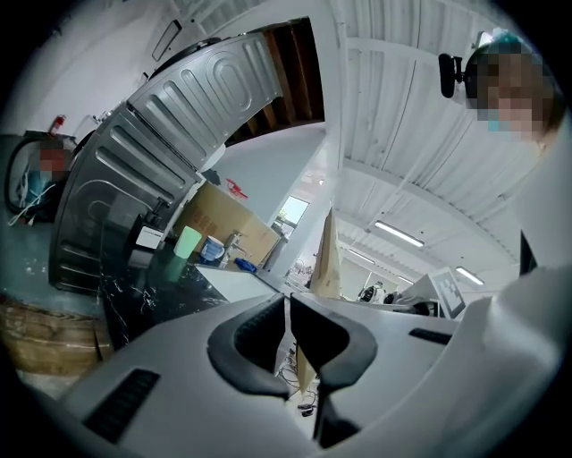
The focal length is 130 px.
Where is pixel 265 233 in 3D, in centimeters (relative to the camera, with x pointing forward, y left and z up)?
(92.9, 13.9, -3.6)

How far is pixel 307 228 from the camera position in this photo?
207.5 centimetres

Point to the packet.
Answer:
[326, 254]

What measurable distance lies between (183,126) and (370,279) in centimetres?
552.0

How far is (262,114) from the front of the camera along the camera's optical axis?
4.753ft

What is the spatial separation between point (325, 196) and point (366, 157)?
90.4 centimetres

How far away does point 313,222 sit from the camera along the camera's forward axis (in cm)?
208.9

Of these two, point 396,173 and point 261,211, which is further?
point 396,173

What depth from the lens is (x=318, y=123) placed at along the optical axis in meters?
1.531

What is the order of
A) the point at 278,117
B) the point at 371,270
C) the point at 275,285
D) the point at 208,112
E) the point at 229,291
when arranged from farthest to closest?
1. the point at 371,270
2. the point at 278,117
3. the point at 275,285
4. the point at 208,112
5. the point at 229,291

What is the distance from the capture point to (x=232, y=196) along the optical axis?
0.834 m

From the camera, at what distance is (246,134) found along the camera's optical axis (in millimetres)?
1751

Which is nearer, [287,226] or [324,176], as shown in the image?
[324,176]

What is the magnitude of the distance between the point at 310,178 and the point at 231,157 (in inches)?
67.43

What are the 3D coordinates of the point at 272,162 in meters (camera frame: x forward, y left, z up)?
(1.579, 0.170, 0.818)

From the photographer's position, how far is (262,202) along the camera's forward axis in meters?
1.408

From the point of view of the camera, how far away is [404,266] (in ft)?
12.118

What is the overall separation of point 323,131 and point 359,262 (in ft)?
13.877
